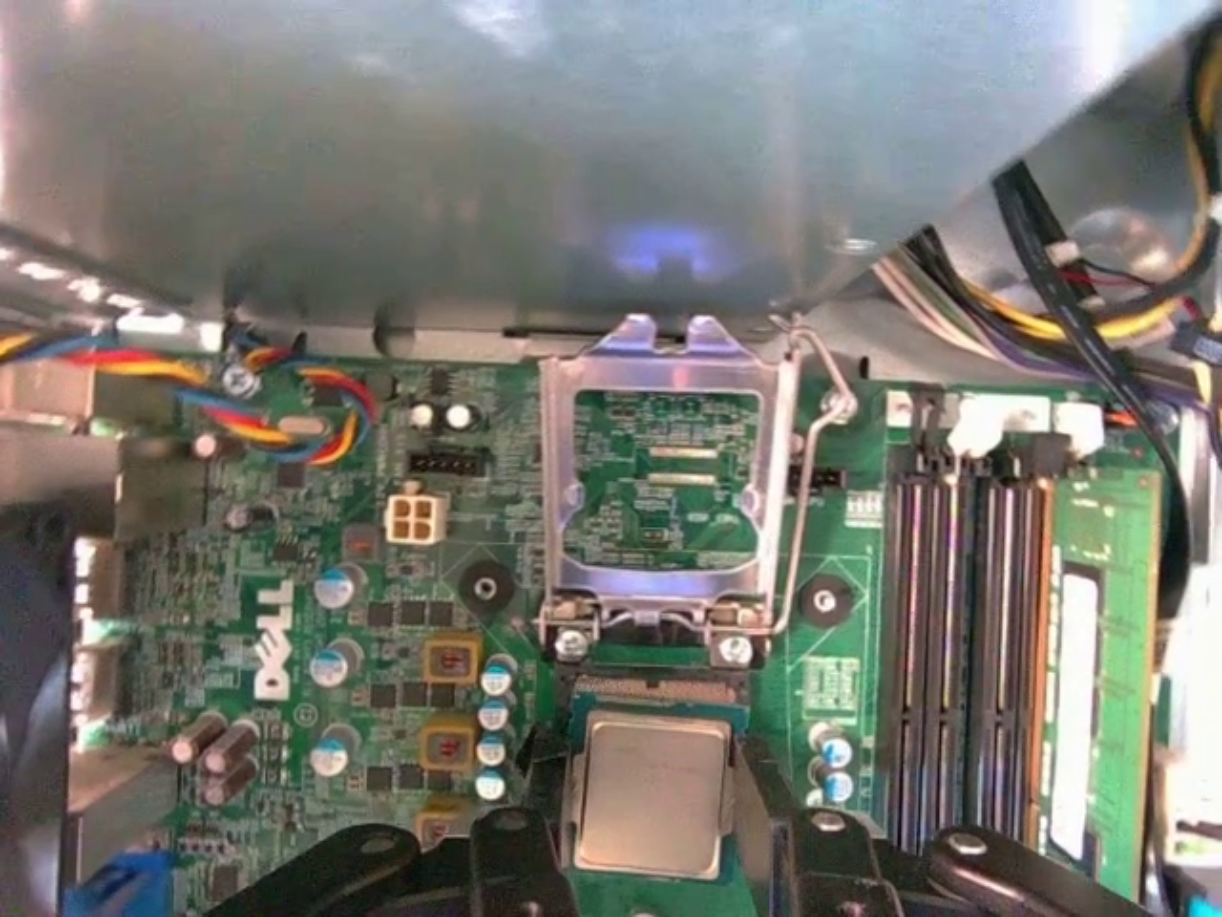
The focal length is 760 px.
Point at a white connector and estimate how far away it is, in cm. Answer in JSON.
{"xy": [409, 518], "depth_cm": 15.6}
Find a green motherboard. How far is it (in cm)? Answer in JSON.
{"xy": [382, 671], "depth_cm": 16.7}
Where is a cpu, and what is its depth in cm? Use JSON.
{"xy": [652, 795], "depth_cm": 15.4}
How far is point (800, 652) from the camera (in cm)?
16.9
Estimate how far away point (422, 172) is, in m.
0.082
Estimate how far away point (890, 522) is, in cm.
16.8
